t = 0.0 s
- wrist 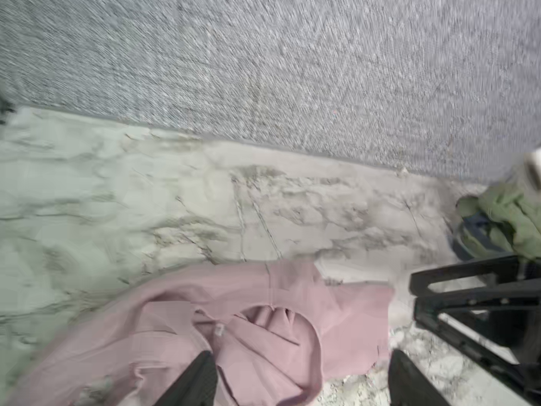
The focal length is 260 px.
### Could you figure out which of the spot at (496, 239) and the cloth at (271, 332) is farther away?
the spot at (496, 239)

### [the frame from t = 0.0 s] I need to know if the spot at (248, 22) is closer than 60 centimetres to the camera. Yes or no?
yes

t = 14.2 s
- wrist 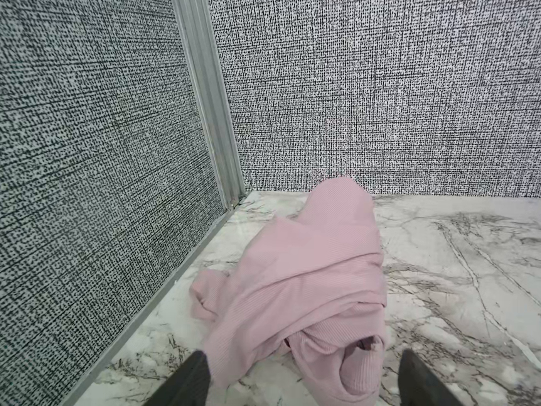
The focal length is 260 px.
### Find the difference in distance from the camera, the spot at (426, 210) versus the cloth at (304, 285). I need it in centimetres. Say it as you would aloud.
seventeen centimetres

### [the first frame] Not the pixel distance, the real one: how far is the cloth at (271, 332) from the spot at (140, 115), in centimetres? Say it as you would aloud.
forty-four centimetres

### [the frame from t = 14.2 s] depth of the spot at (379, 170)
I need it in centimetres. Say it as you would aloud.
forty-seven centimetres

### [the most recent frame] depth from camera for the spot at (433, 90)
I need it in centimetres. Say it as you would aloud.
forty centimetres

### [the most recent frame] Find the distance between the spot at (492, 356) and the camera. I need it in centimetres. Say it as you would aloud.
nineteen centimetres

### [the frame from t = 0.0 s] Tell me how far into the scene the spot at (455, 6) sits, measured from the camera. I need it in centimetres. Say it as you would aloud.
forty-two centimetres

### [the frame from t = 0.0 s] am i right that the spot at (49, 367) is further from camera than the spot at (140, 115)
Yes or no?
no

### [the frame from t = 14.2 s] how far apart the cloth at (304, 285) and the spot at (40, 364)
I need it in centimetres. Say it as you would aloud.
twenty-seven centimetres

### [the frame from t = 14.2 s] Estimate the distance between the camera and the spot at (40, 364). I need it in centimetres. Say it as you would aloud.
twenty-seven centimetres

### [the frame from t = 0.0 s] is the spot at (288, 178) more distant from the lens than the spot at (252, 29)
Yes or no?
yes

